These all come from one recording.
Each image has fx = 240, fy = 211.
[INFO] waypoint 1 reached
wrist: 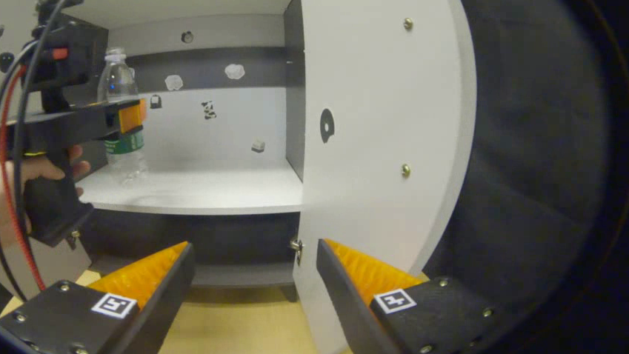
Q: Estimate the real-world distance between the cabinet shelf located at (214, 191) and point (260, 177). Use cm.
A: approximately 11.4 cm
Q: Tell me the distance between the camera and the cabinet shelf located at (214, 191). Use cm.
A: approximately 38.5 cm
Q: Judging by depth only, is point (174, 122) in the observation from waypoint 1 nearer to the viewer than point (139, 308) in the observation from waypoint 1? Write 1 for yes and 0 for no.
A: 0
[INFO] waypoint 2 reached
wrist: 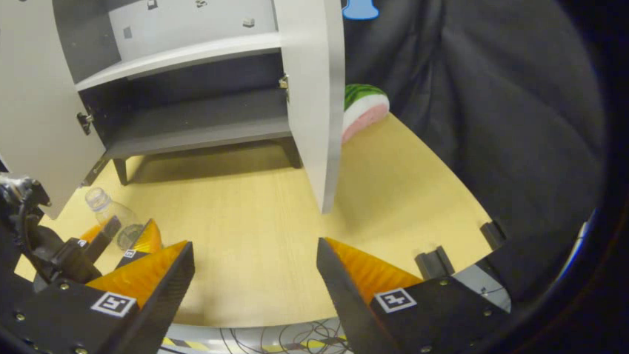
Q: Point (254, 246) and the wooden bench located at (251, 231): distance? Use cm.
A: approximately 3.7 cm
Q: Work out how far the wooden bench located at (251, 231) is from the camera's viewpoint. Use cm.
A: approximately 43.6 cm
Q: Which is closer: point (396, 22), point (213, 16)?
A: point (213, 16)
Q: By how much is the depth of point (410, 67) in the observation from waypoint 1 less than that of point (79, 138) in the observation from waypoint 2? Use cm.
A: 18.9 cm
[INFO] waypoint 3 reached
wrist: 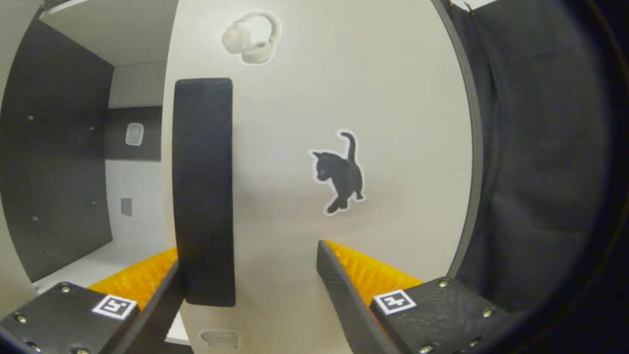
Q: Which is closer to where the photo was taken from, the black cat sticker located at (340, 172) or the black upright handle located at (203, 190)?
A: the black upright handle
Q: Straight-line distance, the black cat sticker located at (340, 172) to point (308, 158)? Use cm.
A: approximately 2.3 cm
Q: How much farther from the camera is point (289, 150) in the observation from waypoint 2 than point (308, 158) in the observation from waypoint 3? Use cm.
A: 43.5 cm
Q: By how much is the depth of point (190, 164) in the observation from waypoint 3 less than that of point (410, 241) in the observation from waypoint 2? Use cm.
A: 32.0 cm
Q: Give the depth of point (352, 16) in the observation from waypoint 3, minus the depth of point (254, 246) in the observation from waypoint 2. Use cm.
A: -26.9 cm
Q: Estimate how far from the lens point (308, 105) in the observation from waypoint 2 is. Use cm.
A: approximately 27.5 cm
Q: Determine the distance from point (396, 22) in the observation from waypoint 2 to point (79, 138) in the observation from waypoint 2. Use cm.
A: approximately 101.8 cm
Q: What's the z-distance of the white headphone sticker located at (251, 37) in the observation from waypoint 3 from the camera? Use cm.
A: approximately 12.5 cm
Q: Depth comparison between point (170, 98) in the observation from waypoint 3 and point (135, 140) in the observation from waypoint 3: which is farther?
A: point (135, 140) in the observation from waypoint 3
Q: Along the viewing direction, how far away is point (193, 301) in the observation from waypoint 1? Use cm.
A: approximately 45.6 cm
